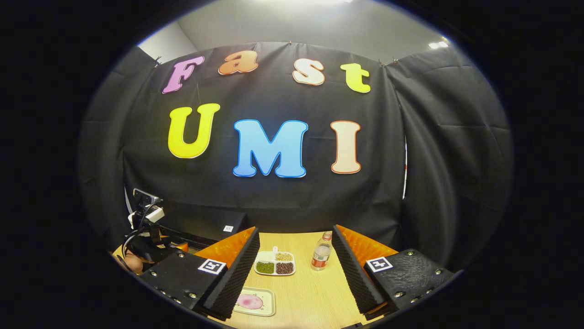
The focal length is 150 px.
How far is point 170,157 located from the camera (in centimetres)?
57.5

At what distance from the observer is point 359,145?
0.661 metres

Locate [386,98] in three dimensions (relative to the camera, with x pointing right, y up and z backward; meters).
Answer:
(0.525, 0.426, -0.616)

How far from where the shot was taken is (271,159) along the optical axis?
642mm

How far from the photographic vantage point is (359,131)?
0.651m

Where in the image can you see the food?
(249, 301)

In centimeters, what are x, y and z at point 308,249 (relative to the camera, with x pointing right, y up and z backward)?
(7.4, -44.0, -56.3)

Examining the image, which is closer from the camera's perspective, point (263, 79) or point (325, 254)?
point (325, 254)

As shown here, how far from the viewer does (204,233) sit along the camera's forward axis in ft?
1.194

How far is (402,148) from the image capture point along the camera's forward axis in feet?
2.011

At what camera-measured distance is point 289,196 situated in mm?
679

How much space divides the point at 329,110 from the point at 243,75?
0.465 meters

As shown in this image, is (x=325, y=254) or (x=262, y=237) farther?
(x=262, y=237)

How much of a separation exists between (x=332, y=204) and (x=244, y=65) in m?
0.926

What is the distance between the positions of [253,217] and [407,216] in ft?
2.722

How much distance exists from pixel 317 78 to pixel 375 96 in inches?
13.18

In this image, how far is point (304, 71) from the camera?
0.591 metres

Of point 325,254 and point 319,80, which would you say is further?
point 319,80
